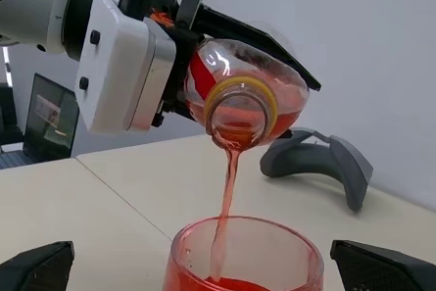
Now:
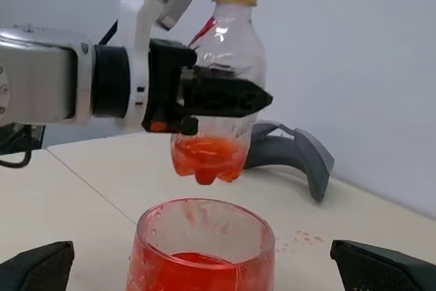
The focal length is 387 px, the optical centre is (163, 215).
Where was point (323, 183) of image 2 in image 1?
[361, 193]
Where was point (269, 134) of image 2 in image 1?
[304, 142]
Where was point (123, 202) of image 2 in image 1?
[153, 211]
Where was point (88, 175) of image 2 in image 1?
[117, 184]
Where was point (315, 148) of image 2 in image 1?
[353, 156]
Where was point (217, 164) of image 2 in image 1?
moved
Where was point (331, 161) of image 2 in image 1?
[370, 169]
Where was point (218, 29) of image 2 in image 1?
moved
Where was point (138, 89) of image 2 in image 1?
moved
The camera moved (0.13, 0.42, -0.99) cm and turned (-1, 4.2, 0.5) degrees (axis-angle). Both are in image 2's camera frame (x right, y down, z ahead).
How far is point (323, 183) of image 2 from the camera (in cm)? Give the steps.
Match in image 1: (361, 193)
Lens distortion: small
Corrected for the turn = (361, 193) rotated by (1, -4.2, -0.5) degrees = (326, 186)
Disparity in x = 326 - 323 = 3 px, too small to triangulate
Depth ~ 57.3 cm
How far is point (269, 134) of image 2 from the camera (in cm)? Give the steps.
Match in image 1: (304, 142)
Lens distortion: small
Corrected for the turn = (304, 142) rotated by (1, -4.2, -0.5) degrees = (272, 136)
Disparity in x = 272 - 269 = 3 px, too small to triangulate
Depth ~ 64.6 cm
